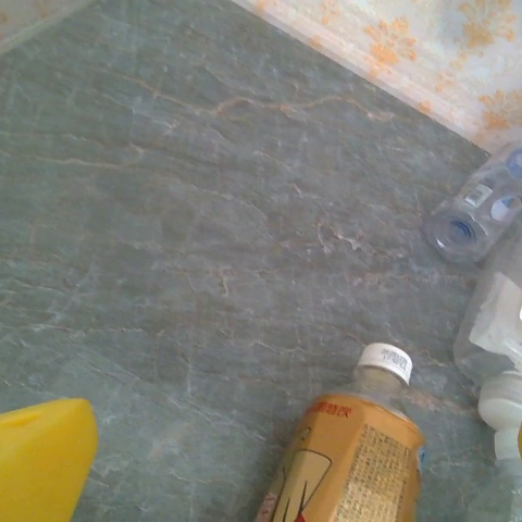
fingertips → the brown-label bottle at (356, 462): 0.109m.
